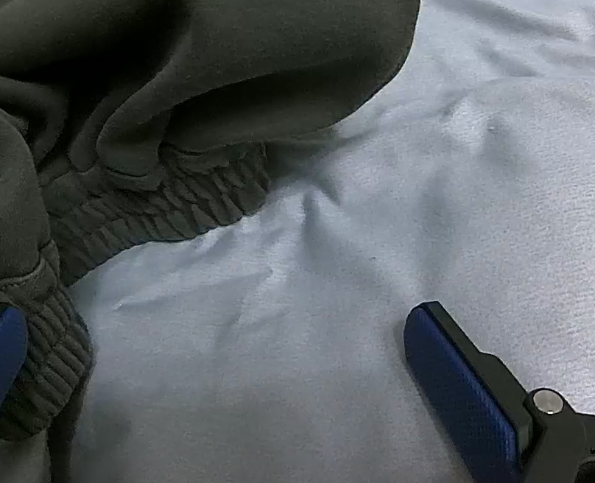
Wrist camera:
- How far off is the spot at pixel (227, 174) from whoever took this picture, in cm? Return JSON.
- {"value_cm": 13.8}
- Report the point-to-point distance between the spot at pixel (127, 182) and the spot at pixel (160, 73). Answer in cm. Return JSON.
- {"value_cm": 3.9}
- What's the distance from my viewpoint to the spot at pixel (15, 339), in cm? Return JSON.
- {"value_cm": 9.1}
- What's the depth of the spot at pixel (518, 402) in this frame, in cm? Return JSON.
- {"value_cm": 8.0}
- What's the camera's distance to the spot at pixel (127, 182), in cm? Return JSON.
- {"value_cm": 12.2}
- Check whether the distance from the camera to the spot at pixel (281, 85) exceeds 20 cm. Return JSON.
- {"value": false}
